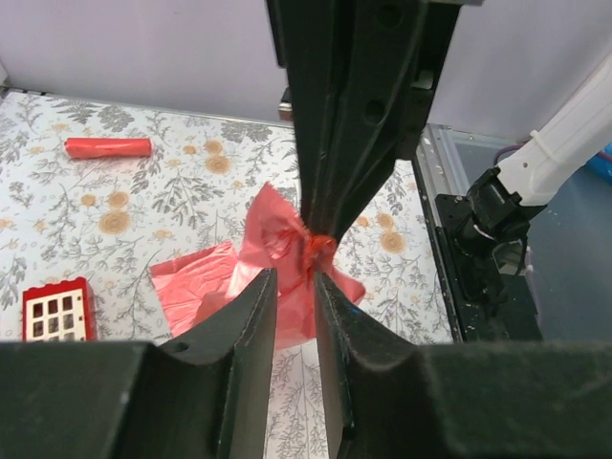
Measure the point at (411, 362) to the point at (338, 302), straight line. In centimetres, please.
Answer: 7.1 centimetres
Measure the point at (556, 263) to the point at (327, 69), straight line. In centimetres, please.
Answer: 64.6 centimetres
Measure the point at (73, 64) to the point at (292, 193), straight line. In centimetres, please.
Answer: 43.7 centimetres
For the point at (327, 69) and the point at (292, 193), which is farther from the camera?
Answer: the point at (292, 193)
